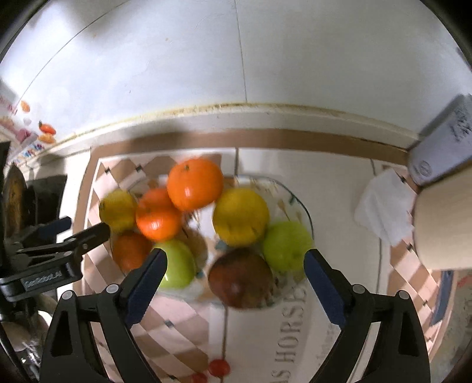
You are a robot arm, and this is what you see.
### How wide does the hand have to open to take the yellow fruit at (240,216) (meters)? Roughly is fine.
about 0.06m

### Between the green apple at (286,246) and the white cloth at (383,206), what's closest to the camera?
the green apple

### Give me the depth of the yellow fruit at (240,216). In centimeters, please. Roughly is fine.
about 17cm

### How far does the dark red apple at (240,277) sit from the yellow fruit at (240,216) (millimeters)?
about 57mm

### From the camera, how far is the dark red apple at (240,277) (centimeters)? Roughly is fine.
about 16cm

